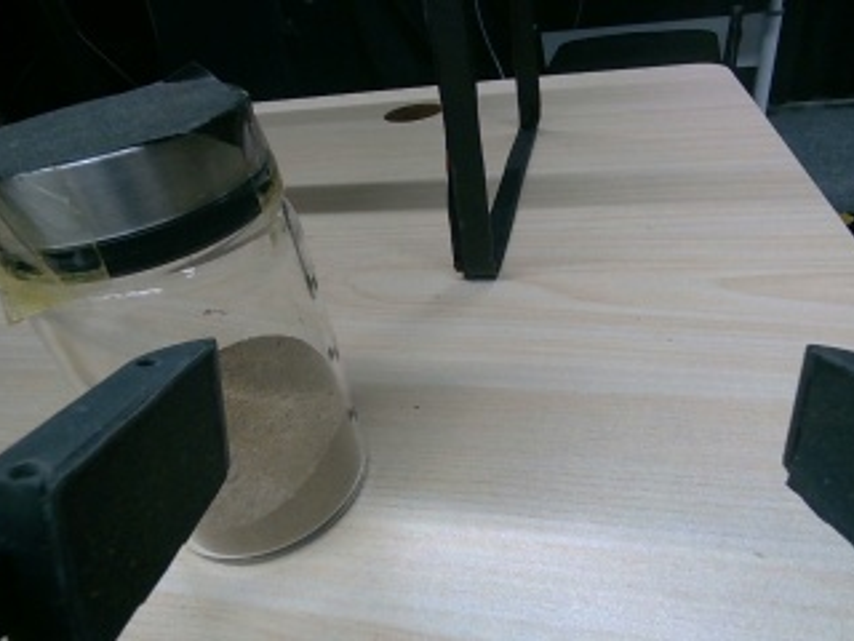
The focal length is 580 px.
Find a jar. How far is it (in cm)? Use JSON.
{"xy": [132, 215], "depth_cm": 9.6}
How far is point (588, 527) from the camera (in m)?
0.15
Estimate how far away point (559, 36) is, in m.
1.82
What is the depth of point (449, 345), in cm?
21.4
